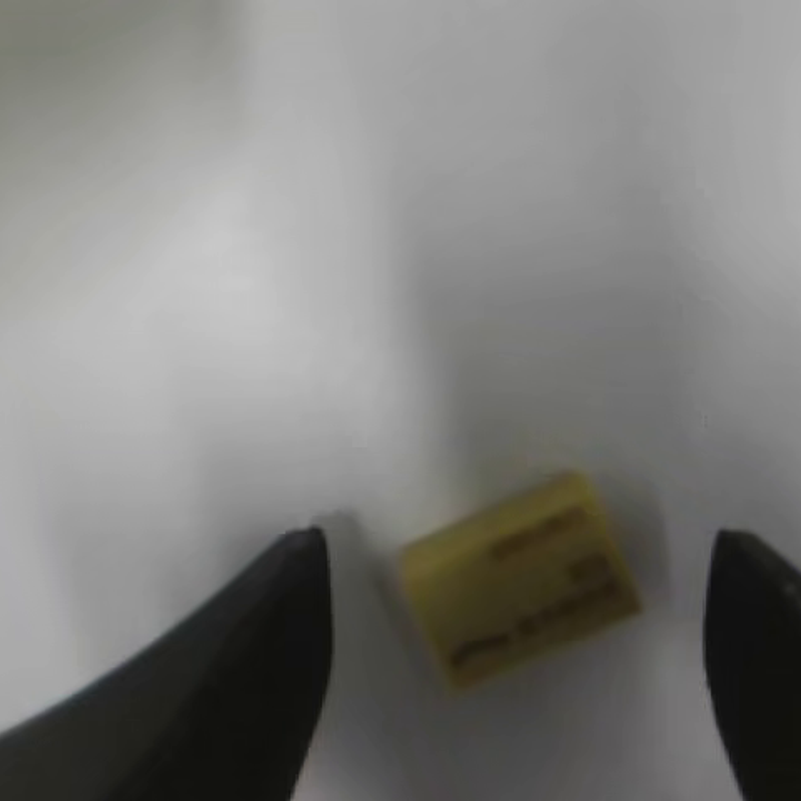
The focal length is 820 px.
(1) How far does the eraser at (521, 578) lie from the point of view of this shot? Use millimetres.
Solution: Close to 123 mm.
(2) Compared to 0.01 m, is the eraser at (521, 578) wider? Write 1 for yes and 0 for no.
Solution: 1
